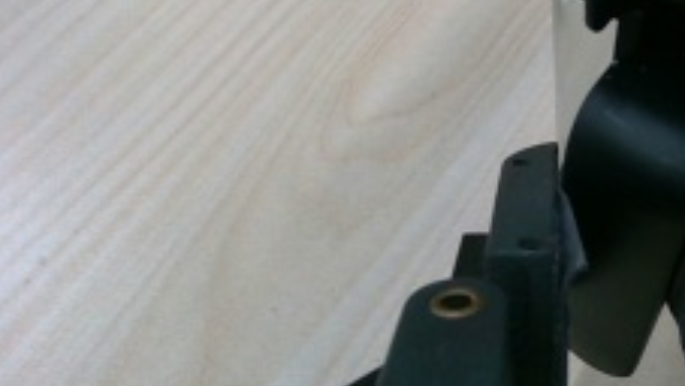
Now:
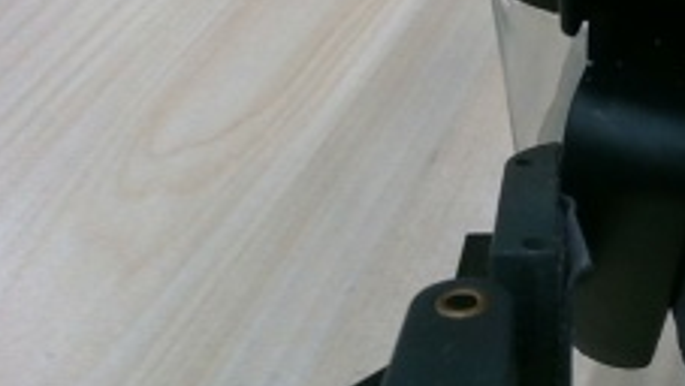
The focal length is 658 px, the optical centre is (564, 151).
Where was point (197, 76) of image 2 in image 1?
[386, 48]
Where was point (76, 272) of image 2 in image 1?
[288, 232]
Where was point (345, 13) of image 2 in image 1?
out of view
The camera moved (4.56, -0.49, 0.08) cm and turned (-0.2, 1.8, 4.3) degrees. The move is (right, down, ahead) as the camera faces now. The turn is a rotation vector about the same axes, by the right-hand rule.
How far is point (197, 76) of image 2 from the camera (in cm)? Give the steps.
Same point in image 1: (386, 48)
Lens distortion: small
With the camera's turn undone = (386, 48) rotated by (0.2, -1.8, -4.3) degrees = (356, 59)
Disparity in x = 356 - 197 = 159 px
Pixels from centre = 356 - 564 = -208 px
Depth = (focal length * move right - pixels from centre * move ahead) / disparity = (658 * 4.56 - (-208) * 0.08) / 159 = (3000.48 - (-16.64)) / 159 = 3017.12 / 159 = 19.0 cm
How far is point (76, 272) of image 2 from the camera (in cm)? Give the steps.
Same point in image 1: (288, 232)
Lens distortion: small
With the camera's turn undone = (288, 232) rotated by (0.2, -1.8, -4.3) degrees = (270, 252)
Disparity in x = 270 - 76 = 194 px
Pixels from centre = 270 - 564 = -294 px
Depth = (focal length * move right - pixels from centre * move ahead) / disparity = (658 * 4.56 - (-294) * 0.08) / 194 = (3000.48 - (-23.52)) / 194 = 3024 / 194 = 15.6 cm
